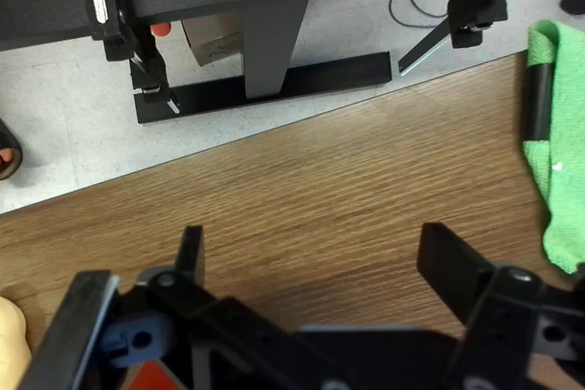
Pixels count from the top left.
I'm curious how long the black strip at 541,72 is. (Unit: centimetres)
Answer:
5 cm.
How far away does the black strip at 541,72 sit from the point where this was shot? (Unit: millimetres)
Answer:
261 mm.
